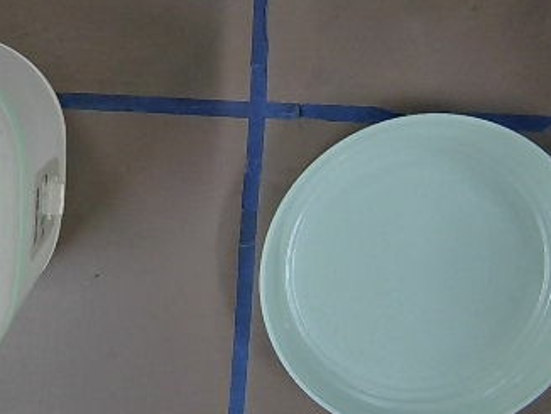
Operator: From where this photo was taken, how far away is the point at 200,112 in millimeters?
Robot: 471 mm
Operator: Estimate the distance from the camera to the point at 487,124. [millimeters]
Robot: 465 mm
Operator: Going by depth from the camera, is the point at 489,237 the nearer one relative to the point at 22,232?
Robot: no
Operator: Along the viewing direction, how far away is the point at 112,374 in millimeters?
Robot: 504 mm
